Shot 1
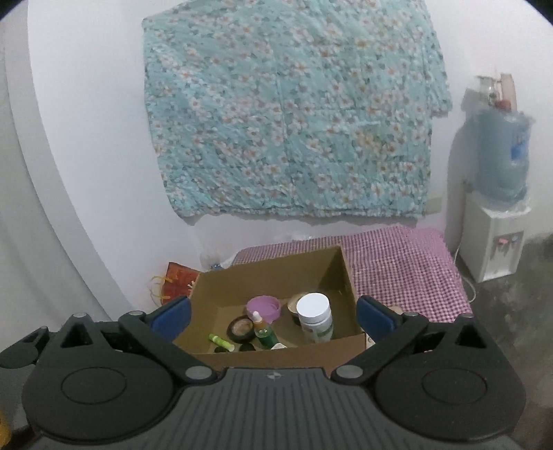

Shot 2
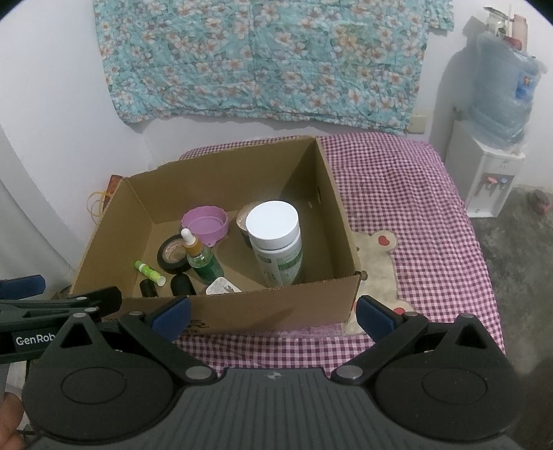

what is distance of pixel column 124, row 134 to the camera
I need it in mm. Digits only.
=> 917
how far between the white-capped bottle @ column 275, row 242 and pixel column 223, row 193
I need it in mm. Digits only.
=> 177
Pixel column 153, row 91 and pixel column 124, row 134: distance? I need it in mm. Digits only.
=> 229
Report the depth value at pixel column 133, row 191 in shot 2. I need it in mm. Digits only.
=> 374
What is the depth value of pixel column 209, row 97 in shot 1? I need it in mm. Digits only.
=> 928
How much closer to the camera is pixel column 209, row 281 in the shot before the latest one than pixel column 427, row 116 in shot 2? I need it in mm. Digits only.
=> 227
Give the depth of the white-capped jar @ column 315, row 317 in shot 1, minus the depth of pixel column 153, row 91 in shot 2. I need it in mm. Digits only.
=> -467
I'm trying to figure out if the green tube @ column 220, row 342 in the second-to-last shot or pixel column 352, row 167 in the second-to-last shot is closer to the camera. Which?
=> green tube @ column 220, row 342 in the second-to-last shot
